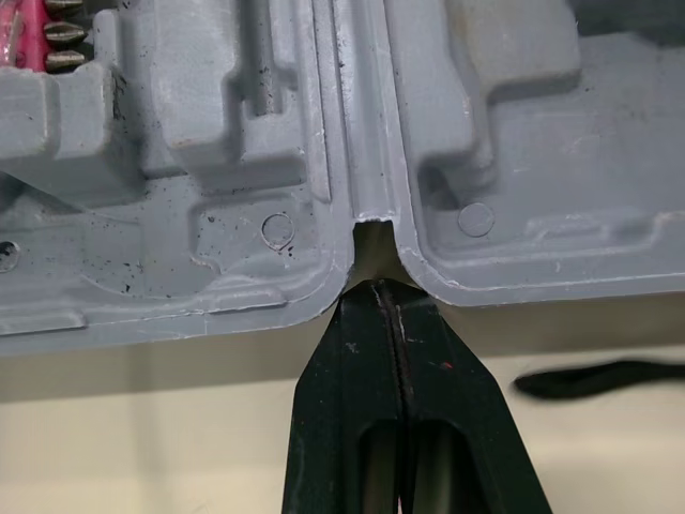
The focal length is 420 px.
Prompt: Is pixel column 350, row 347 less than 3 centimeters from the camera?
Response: no

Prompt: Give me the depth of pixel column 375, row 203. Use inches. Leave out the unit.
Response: 3.3

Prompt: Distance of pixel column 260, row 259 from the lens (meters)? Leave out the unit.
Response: 0.100

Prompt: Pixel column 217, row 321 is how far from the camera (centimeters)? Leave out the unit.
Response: 8.3

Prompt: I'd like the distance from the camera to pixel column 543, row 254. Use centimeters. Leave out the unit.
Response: 8.5

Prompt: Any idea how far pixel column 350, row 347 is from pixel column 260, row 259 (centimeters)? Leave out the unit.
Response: 4.0

